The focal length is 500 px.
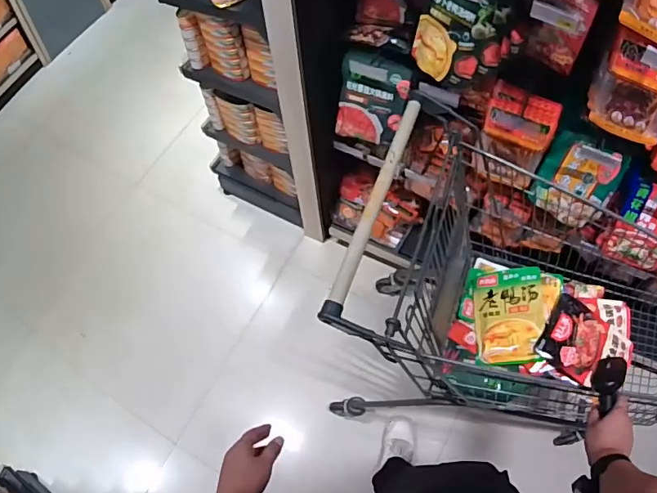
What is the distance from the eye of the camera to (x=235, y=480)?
63.4 cm

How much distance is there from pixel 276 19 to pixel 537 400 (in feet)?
3.512

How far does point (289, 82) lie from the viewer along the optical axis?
116.6 centimetres

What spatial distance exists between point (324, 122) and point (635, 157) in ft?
2.695

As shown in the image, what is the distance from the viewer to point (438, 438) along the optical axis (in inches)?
58.37

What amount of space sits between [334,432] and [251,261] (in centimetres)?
68.5

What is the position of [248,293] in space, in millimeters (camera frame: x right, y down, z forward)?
(-285, 168, 1780)

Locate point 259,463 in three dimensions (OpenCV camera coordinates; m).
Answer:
(-0.102, 0.316, 0.678)

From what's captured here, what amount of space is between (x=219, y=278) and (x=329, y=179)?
587 mm

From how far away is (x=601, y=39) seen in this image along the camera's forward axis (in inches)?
35.69

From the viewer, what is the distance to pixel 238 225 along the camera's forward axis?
187.9 centimetres

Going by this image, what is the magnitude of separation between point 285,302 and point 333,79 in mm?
822

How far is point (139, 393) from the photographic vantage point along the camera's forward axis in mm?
1633

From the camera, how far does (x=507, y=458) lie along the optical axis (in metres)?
1.495

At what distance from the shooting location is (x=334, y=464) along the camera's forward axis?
140.4 cm

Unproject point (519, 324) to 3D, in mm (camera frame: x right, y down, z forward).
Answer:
(456, 195, 1143)

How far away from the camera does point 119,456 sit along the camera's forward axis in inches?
58.06
